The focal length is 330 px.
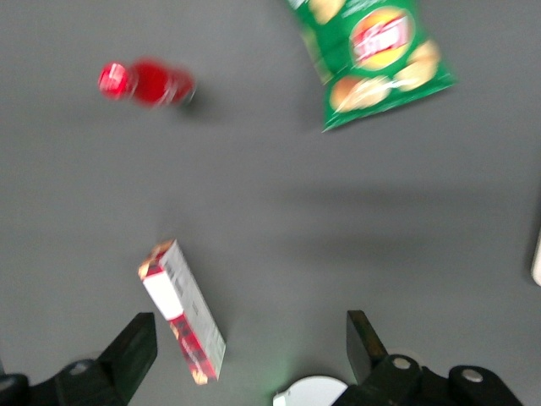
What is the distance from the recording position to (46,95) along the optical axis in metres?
0.473

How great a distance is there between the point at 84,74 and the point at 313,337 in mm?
572

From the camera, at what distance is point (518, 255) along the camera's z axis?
21.02 inches

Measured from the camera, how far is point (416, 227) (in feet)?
1.723

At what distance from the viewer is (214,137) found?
490mm

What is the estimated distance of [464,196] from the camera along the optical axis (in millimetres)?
503

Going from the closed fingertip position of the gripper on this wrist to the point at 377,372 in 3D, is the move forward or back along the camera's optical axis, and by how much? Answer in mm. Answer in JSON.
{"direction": "back", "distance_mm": 62}

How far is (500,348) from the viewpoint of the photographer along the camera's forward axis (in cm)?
59.8

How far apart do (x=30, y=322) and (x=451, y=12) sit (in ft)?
2.857

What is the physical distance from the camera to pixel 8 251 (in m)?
0.572

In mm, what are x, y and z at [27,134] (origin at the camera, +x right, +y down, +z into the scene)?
(-372, -111, 494)

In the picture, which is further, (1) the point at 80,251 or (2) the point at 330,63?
(1) the point at 80,251

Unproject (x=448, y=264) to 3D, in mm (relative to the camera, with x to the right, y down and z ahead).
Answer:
(294, 95, 546)

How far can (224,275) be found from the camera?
0.577 m

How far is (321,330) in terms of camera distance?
607 mm

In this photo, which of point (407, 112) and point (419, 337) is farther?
point (419, 337)

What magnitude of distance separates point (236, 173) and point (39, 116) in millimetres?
303

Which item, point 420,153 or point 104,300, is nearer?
point 420,153

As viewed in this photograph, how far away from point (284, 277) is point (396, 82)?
34.8cm

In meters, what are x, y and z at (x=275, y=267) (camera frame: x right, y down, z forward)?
(0.004, 0.104, 0.565)

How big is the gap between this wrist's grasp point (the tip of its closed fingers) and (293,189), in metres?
0.361

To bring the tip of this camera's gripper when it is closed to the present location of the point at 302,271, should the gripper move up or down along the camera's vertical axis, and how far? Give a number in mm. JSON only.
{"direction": "down", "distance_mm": 59}

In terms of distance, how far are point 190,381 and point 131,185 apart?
43.0 centimetres

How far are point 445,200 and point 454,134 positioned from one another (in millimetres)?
102

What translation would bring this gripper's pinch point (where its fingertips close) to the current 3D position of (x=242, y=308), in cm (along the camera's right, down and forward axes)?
(-4.4, 13.3, 43.9)
